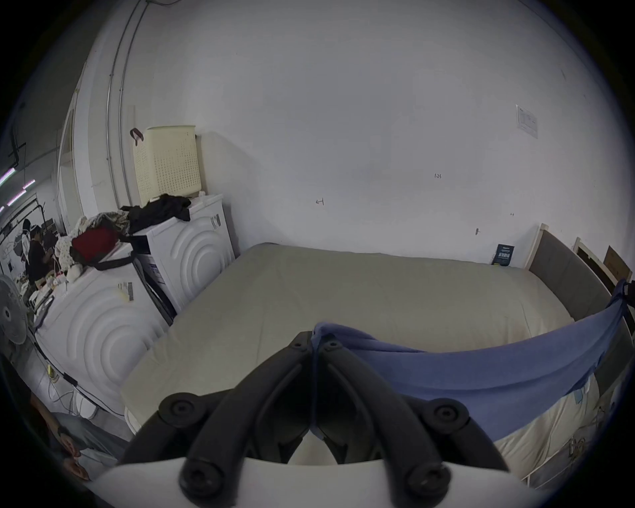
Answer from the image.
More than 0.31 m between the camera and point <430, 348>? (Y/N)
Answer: Y
